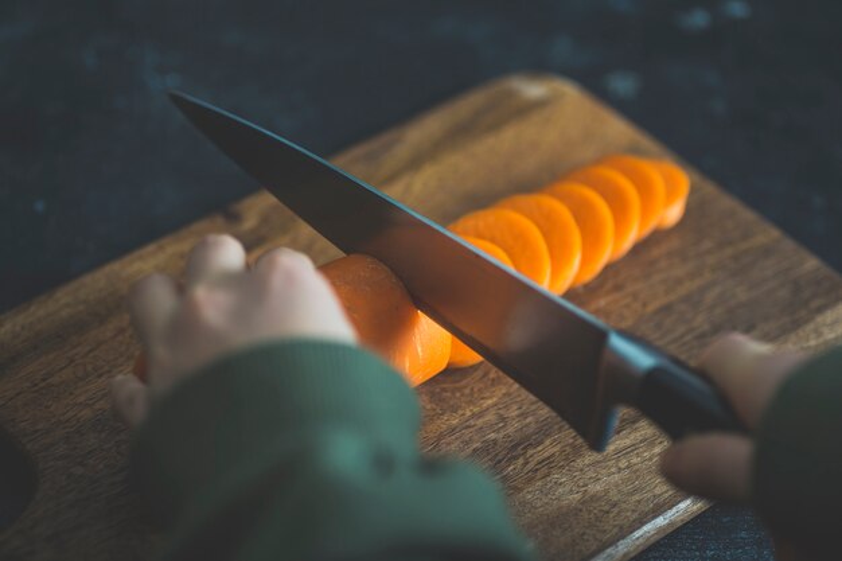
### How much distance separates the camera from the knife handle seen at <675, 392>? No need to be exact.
~49 centimeters.

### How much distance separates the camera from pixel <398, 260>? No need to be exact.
~58 centimeters.

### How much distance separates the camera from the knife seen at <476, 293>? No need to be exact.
~56 centimeters.

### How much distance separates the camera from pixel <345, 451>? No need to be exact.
~44 centimeters.

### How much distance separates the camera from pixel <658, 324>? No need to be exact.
~65 centimeters.

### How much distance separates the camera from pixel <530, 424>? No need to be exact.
~60 centimeters.

